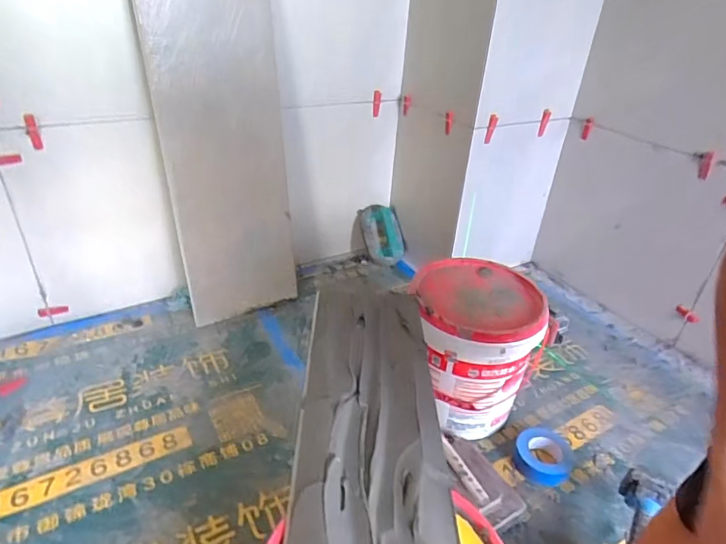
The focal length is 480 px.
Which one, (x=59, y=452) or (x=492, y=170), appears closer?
(x=59, y=452)

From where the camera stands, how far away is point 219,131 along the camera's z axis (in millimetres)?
1348

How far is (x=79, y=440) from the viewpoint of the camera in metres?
1.10

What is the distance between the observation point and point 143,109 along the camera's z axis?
1202 millimetres

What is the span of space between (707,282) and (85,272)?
1.81m

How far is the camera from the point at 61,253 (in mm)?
1313

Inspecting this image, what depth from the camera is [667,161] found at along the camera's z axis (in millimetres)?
1453

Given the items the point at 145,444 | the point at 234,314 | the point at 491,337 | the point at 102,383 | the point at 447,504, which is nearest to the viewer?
the point at 447,504

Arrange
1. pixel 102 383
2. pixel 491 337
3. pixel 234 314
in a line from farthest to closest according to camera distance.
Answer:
1. pixel 234 314
2. pixel 102 383
3. pixel 491 337

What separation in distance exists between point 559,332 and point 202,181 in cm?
115.3

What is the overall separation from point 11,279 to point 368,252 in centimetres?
107.6

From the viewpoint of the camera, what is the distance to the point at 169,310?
4.793 ft

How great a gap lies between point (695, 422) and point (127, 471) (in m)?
1.38

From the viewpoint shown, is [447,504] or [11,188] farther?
[11,188]

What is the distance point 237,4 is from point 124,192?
1.840 ft

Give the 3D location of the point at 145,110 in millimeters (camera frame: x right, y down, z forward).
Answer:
(-538, -401, 1207)

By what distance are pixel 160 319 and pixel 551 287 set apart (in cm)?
136.7

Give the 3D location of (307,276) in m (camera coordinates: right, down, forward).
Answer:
(-0.197, 0.015, 1.736)

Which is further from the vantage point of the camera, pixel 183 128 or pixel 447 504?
pixel 183 128

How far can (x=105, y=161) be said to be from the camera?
123.5cm

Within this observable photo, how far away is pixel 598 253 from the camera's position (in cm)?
168.1

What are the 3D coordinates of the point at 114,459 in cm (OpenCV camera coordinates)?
(-53.4, 40.5, 105.3)

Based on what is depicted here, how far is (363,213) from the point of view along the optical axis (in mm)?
1752
